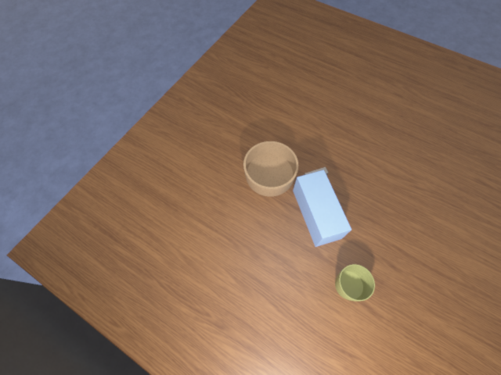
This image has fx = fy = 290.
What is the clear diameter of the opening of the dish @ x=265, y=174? 11.9 centimeters
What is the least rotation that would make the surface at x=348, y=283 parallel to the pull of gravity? 90 degrees
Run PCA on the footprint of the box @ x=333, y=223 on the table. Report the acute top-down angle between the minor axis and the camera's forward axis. 73 degrees
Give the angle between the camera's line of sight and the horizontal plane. 65 degrees
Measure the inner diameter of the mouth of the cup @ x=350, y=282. 6.5 centimeters
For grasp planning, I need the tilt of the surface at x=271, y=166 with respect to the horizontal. 0 degrees
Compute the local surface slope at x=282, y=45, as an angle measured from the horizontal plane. 0 degrees
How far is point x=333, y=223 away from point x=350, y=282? 13.2 centimeters
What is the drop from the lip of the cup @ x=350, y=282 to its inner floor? 4.8 centimeters
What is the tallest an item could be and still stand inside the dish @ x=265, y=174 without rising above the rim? 4.5 centimeters
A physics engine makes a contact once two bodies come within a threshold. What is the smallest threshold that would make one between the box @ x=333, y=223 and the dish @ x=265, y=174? 0.7 centimeters
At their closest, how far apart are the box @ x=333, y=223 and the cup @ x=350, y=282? 6.2 centimeters
